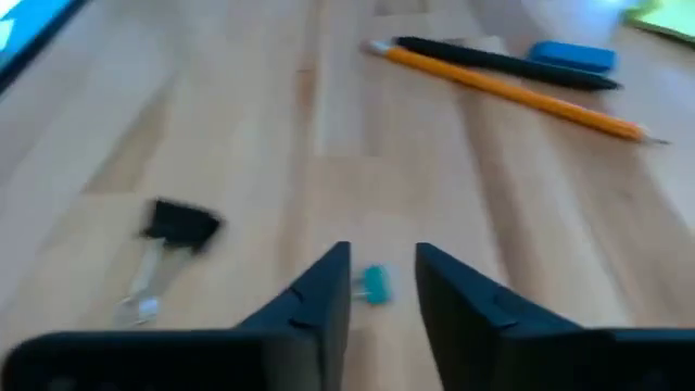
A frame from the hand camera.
In the photo, the black pen at pixel (563, 76) is found to the right of the gripper.
The fingertips would draw even with the black pen at pixel (563, 76) after a forward move of 0.14 metres.
The end effector reaches the small teal pushpin at pixel (375, 293) with its fingertips after moving 0.00 metres left, 0.03 metres down and 0.03 metres forward.
